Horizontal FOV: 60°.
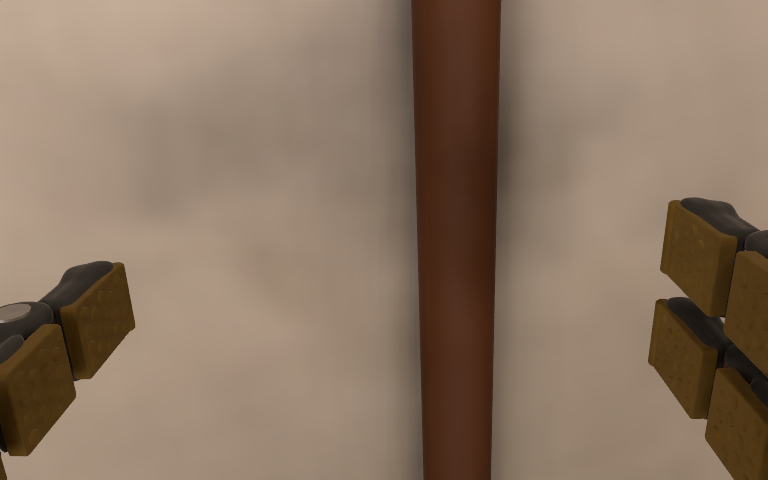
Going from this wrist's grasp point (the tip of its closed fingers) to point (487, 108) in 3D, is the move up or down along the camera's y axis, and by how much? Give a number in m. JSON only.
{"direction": "up", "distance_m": 0.048}

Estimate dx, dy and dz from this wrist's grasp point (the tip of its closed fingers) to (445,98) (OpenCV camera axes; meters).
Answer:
(0.015, -0.050, 0.008)

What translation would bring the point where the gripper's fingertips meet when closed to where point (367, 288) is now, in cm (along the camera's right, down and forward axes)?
(-0.7, 0.4, 5.5)

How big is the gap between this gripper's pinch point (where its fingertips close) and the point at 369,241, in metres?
0.05

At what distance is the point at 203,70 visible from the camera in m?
0.20

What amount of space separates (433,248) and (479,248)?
0.01m

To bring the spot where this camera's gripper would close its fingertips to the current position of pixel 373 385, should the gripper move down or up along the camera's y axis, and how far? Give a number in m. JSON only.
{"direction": "down", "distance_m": 0.040}

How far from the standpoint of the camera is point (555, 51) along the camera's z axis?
0.638ft

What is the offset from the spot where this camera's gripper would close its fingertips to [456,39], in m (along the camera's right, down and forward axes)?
(0.017, -0.064, 0.002)

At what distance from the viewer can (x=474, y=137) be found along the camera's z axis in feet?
0.59

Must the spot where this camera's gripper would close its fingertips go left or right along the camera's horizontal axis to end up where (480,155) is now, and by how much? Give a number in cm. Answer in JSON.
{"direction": "right", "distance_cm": 2.5}

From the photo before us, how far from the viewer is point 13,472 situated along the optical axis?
0.25 m

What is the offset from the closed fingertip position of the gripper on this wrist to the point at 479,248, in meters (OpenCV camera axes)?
(0.026, -0.010, 0.025)

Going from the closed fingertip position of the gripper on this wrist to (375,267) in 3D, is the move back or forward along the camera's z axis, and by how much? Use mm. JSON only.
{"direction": "forward", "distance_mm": 52}

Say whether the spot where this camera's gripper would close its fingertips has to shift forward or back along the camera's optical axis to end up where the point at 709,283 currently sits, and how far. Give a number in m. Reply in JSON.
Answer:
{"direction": "back", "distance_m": 0.029}

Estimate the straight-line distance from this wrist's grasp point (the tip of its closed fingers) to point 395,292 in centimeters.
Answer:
5.6

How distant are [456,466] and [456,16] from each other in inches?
5.61

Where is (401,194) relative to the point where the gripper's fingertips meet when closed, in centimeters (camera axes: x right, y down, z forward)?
(0.4, -2.6, 4.3)

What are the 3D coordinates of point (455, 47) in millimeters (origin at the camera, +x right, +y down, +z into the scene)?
(18, -50, 172)
